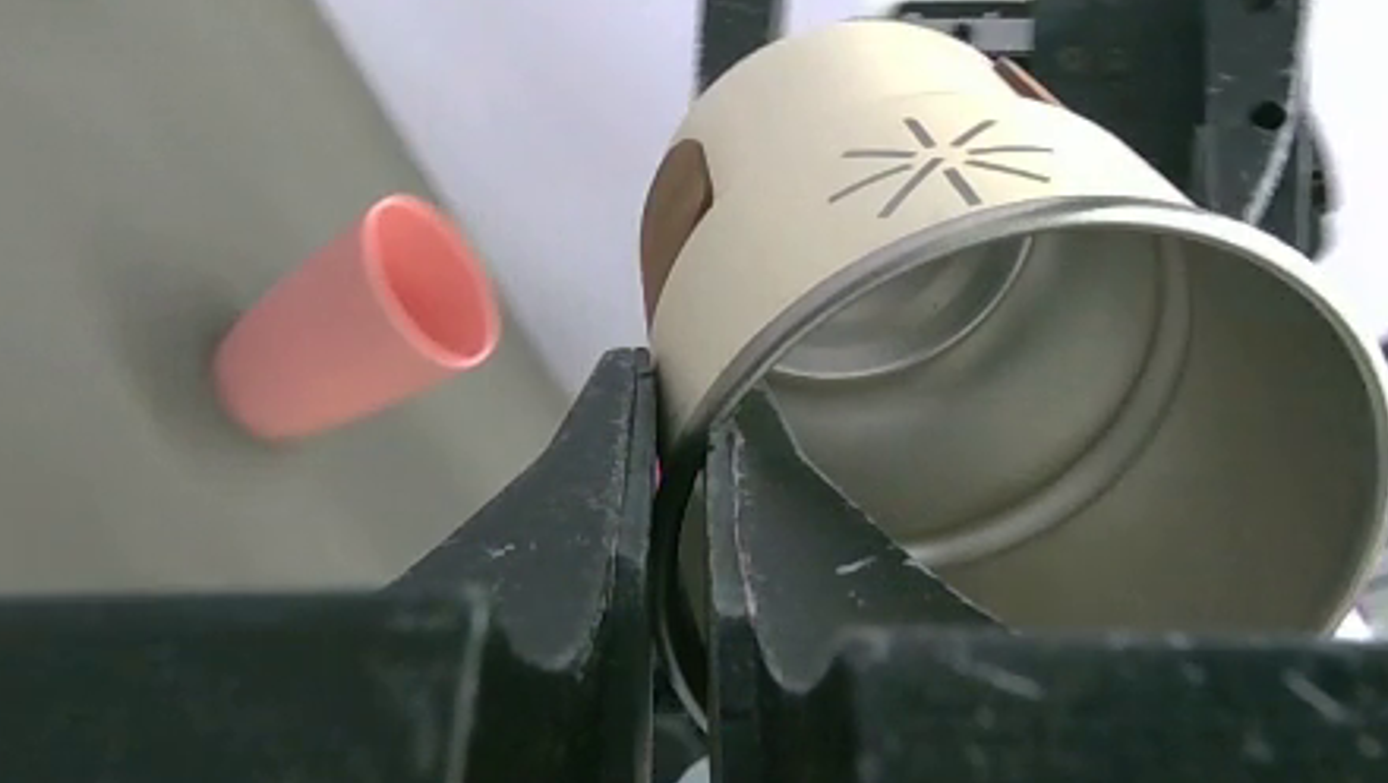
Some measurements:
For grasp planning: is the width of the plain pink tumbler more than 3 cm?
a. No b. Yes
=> b
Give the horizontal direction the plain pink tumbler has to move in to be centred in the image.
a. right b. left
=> a
